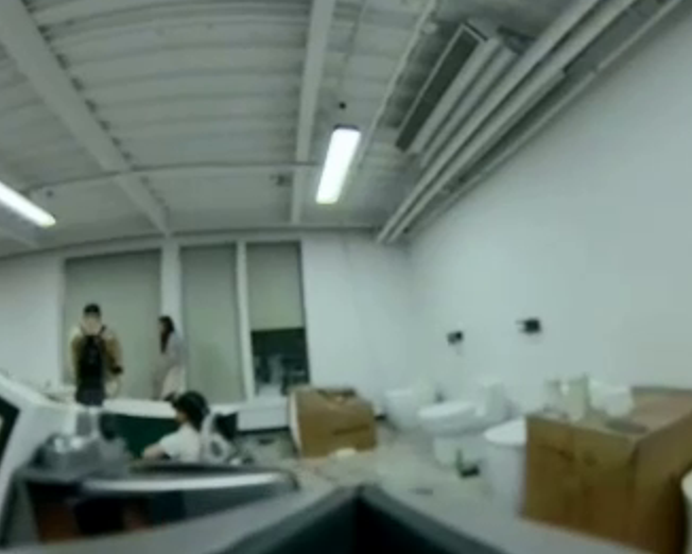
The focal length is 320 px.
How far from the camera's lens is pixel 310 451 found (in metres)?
2.751

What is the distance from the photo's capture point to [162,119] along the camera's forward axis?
2400 mm

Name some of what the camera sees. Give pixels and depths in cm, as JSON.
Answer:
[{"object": "cardboard box", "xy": [618, 463], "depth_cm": 70.0}]

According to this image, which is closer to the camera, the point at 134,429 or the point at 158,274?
the point at 134,429

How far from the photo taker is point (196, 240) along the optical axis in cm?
428.0

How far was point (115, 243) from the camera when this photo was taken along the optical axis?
159.22 inches

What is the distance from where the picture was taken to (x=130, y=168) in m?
2.785

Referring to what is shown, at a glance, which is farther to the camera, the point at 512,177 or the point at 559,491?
the point at 512,177

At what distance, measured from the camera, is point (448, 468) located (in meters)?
2.147

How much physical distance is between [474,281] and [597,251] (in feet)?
4.659

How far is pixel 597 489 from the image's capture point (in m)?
0.747

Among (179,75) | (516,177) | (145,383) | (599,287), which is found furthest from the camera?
(145,383)

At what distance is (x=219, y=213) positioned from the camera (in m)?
4.268

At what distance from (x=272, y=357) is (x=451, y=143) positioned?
334.2 centimetres

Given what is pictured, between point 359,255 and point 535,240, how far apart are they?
2722 millimetres

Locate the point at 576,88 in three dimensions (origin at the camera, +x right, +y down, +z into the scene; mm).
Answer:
(1446, -1280, 1675)

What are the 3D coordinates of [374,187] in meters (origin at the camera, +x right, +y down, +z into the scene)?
(0.348, -1.109, 3.938)

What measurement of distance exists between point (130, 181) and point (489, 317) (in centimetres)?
376.9
